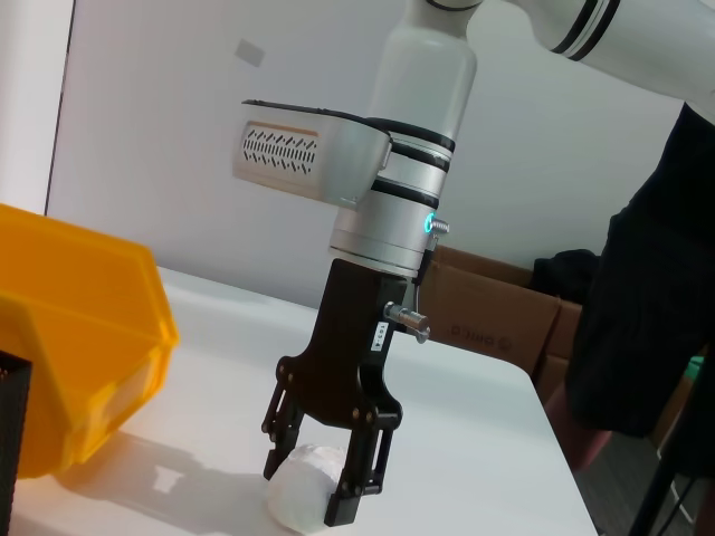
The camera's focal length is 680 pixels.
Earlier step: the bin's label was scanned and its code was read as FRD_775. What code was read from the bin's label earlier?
The code read from the bin's label was FRD_775.
Range to the surface at (158, 188) in m? Return JSON.
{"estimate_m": 0.80}
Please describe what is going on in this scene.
A robot arm is reaching down to a table, with its gripper around a crumpled, roundish object. An open plastic bin stands to the left, and cardboard boxes and dark fabric can be seen in the background.
how far away is the paper ball at (304, 496) from the camera in this shot
Use m. Return JSON.
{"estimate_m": 0.41}
How far does the camera sit from the brown cardboard box at (492, 318) in m? Return JSON.
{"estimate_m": 2.71}
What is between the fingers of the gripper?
A white, crumpled ball-like object
Next: depth of the surface at (646, 239) minus depth of the surface at (171, 484). Use m. Return JSON.
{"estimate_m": 0.80}
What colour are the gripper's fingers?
Black
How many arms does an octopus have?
An octopus has eight arms.
